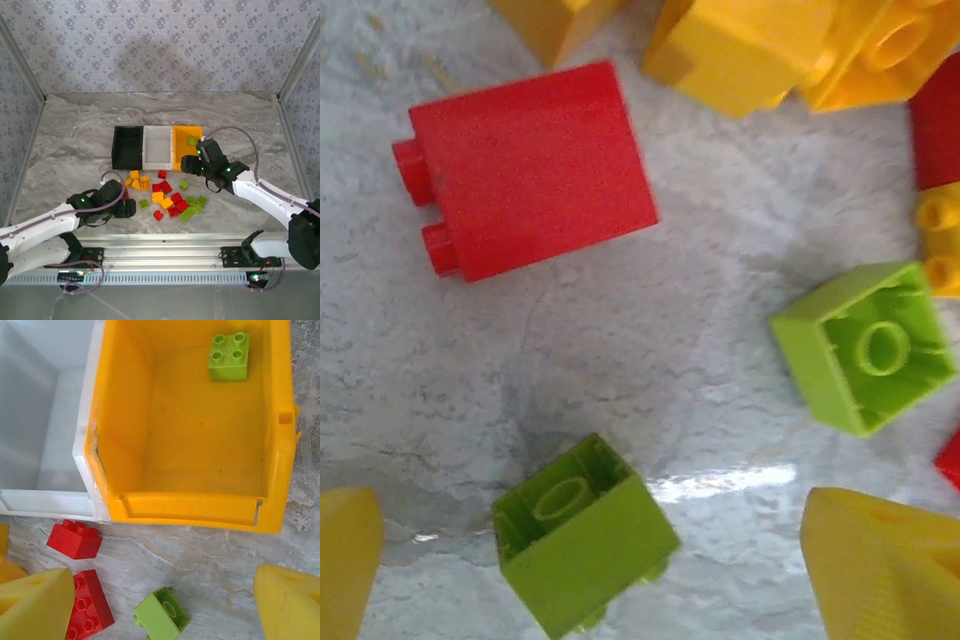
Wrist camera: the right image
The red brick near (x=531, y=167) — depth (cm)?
9.3
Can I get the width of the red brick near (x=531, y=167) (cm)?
3.1
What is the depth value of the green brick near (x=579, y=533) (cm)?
9.9
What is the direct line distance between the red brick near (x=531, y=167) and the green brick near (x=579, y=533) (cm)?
6.8
